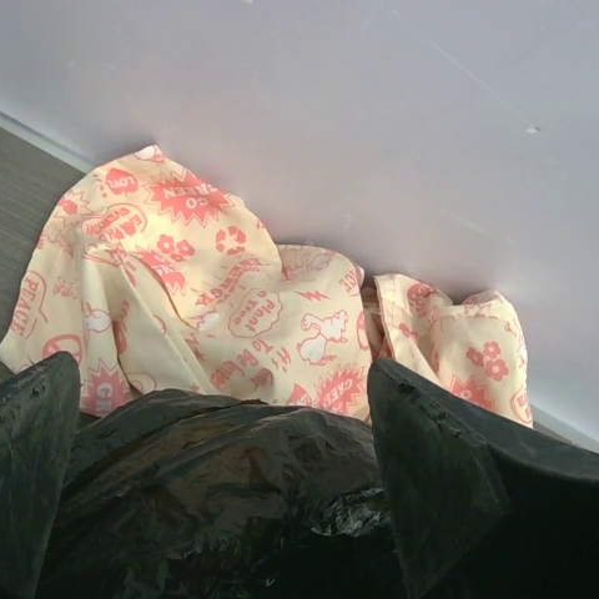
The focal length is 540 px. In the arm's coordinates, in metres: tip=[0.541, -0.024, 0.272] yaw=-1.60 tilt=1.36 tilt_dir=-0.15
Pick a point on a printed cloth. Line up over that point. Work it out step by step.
Printed cloth: pixel (192, 306)
Where the gripper would land: (32, 477)
Gap right in the image ≈ 0.091 m
Gap up in the image ≈ 0.128 m
Image right, in the arm's axes = (cos(yaw), sin(yaw)) = (cos(-1.60), sin(-1.60)) = (-0.029, -1.000)
Image up, in the arm's axes = (-sin(yaw), cos(yaw)) = (1.000, -0.029)
Move = gap right × image right + gap up × image up = 0.091 × (-0.029, -1.000) + 0.128 × (1.000, -0.029) = (0.125, -0.095) m
Target = tip + move = (0.541, -0.024) + (0.125, -0.095) = (0.666, -0.119) m
Length of the move = √(0.125² + (-0.095)²) = 0.157 m
Lined up to begin with (within 0.02 m)? 0.157 ≥ 0.02, so no
